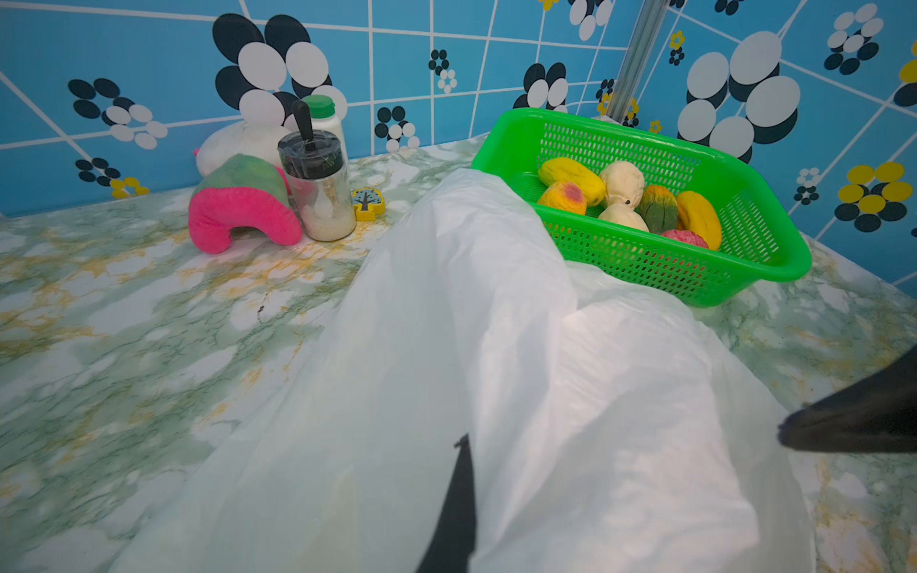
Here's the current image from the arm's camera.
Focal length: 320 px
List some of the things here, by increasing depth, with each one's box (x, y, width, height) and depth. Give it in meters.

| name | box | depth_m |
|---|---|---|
| glass jar | [278, 130, 78, 111] | 0.347 |
| pink green plush toy | [188, 154, 114, 100] | 0.350 |
| pink toy fruit | [661, 230, 48, 18] | 0.375 |
| green plastic basket | [472, 108, 339, 199] | 0.391 |
| white toy vegetable | [598, 202, 51, 30] | 0.404 |
| white plush toy | [196, 121, 94, 56] | 0.410 |
| yellow toy fruit | [537, 181, 50, 34] | 0.423 |
| white bottle | [302, 94, 46, 65] | 0.434 |
| yellow toy fruit | [676, 191, 46, 60] | 0.455 |
| white toy vegetable | [599, 160, 46, 50] | 0.469 |
| yellow toy fruit | [538, 158, 68, 49] | 0.494 |

